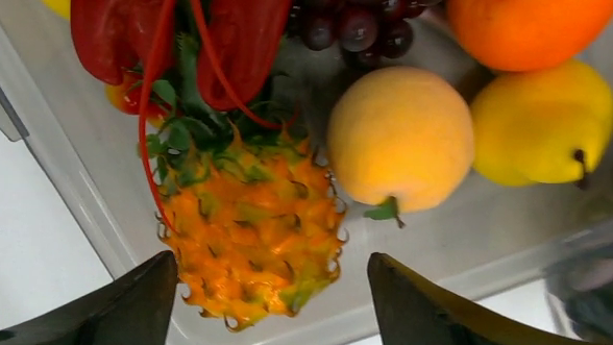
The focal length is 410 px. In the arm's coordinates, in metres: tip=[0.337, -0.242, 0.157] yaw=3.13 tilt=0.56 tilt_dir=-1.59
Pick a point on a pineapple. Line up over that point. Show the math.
Pineapple: at (254, 213)
Going straight down, the gripper lands at: (276, 228)
Error right in the picture: about -0.010 m
Error up in the picture: about 0.007 m
Picture right, in the arm's axes = (cos(yaw), sin(yaw)) = (cos(3.13), sin(3.13)) = (-1.000, 0.012)
Picture up, in the arm's axes = (-sin(yaw), cos(yaw)) = (-0.012, -1.000)
Move = error right * picture right + error up * picture up = -0.010 * (-1.000, 0.012) + 0.007 * (-0.012, -1.000) = (0.010, -0.007) m
Goal = tip + move = (0.337, -0.242) + (0.010, -0.007) = (0.347, -0.249) m
Length of the move = sqrt(0.010^2 + (-0.007)^2) = 0.012 m
Lined up before moving (within 0.02 m)? 0.012 < 0.02, so yes
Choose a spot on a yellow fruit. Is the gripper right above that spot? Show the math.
Yellow fruit: at (400, 140)
Going straight down, the gripper lands at: (276, 228)
Error right in the picture: about 0.060 m
Error up in the picture: about 0.039 m
Picture right, in the arm's axes = (cos(yaw), sin(yaw)) = (cos(3.13), sin(3.13)) = (-1.000, 0.012)
Picture up, in the arm's axes = (-sin(yaw), cos(yaw)) = (-0.012, -1.000)
Move = error right * picture right + error up * picture up = 0.060 * (-1.000, 0.012) + 0.039 * (-0.012, -1.000) = (-0.060, -0.038) m
Goal = tip + move = (0.337, -0.242) + (-0.060, -0.038) = (0.277, -0.280) m
Length of the move = sqrt((-0.060)^2 + (-0.038)^2) = 0.071 m
Lined up (within 0.02 m)? 0.071 >= 0.02, so no
